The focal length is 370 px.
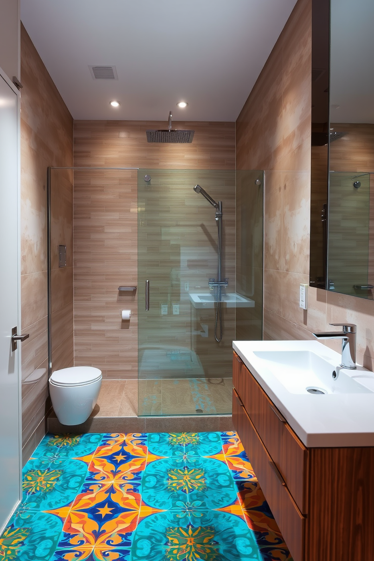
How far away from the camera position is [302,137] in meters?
2.05

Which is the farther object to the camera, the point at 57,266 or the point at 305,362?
the point at 57,266

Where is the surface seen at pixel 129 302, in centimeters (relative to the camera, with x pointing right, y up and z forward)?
(-60, -23, 384)

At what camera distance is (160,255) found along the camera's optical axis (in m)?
2.79

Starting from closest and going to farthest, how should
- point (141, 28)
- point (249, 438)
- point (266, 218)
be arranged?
point (249, 438)
point (141, 28)
point (266, 218)

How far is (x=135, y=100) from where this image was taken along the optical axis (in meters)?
3.35

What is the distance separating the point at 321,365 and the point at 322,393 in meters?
0.18

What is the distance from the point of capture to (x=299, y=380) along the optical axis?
5.29 ft

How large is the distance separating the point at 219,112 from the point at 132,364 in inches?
105

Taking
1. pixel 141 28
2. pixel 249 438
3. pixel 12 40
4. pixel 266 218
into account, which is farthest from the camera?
pixel 266 218

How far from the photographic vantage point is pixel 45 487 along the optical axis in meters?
2.09

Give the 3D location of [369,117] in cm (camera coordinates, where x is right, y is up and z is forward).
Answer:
(68, 61, 140)

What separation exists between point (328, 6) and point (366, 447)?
1873mm

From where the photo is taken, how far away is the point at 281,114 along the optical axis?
239 centimetres

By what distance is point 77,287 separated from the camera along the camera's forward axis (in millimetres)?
3793

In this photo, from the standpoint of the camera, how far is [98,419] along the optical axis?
278cm

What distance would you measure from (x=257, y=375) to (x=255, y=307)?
1.47 meters

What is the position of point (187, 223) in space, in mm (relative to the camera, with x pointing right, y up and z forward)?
(0, 429, 2790)

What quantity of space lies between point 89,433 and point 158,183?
195 centimetres

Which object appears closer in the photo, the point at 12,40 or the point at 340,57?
the point at 340,57

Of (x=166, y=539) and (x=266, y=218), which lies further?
(x=266, y=218)

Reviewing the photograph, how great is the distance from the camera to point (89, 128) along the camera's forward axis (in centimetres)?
382

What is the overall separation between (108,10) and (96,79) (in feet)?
2.69
